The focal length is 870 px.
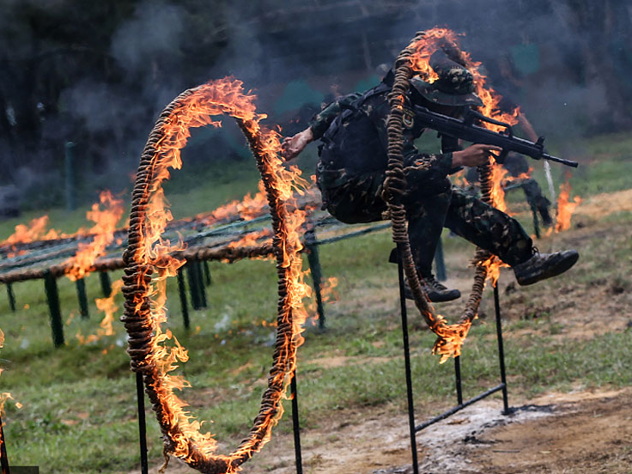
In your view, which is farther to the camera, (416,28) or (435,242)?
(416,28)

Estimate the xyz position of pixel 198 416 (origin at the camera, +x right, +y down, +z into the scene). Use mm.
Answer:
(-1009, 1549, 7435)

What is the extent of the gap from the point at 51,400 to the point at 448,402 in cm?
394

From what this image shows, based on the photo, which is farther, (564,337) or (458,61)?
(564,337)

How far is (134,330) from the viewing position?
11.8 feet

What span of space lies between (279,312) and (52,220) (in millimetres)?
14903

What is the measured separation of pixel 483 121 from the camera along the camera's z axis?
583 centimetres

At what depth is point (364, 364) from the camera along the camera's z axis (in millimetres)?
8514

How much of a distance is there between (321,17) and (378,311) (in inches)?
507

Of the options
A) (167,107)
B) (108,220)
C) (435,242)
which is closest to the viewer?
(167,107)

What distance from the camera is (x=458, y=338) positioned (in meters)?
5.71

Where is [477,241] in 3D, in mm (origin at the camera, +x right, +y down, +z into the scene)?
(1061, 31, 5727)

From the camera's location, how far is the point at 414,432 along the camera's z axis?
510 cm

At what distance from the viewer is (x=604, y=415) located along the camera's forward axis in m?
5.75

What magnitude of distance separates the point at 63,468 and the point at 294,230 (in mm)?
2954

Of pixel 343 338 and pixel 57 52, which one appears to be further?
pixel 57 52

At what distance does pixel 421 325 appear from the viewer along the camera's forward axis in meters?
9.68

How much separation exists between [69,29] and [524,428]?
1829 centimetres

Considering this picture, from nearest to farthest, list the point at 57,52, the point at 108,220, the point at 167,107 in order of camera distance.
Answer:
1. the point at 167,107
2. the point at 108,220
3. the point at 57,52

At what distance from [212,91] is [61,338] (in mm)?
6863

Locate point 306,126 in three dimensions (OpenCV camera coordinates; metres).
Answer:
(-0.06, -0.75, 5.87)

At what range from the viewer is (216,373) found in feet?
29.4

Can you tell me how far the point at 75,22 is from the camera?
21.1 metres
